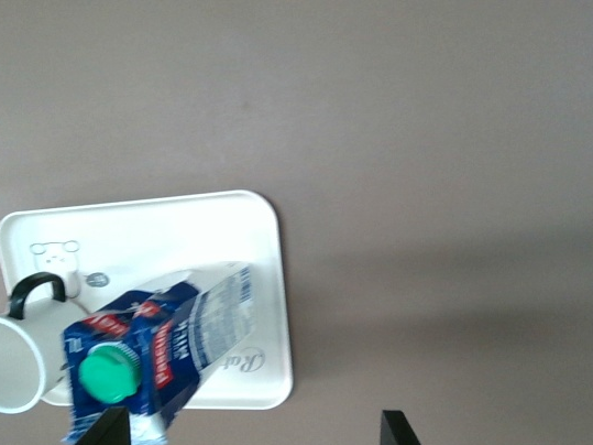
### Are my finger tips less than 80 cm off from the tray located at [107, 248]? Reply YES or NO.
YES

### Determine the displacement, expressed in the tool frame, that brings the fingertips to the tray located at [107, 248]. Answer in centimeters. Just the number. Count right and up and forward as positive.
[-17.4, 4.6, 28.5]

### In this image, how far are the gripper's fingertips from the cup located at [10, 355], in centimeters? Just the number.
39.4

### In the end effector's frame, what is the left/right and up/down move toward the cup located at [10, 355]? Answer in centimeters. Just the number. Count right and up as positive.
[-27.6, -6.5]

